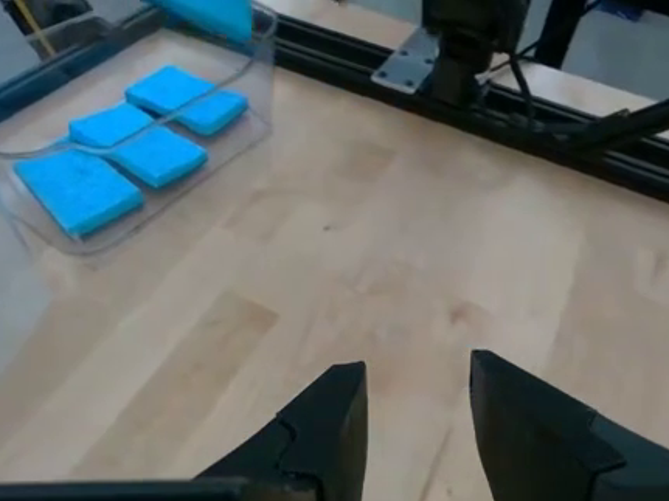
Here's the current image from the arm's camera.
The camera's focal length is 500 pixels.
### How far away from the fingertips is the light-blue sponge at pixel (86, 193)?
about 38.5 centimetres

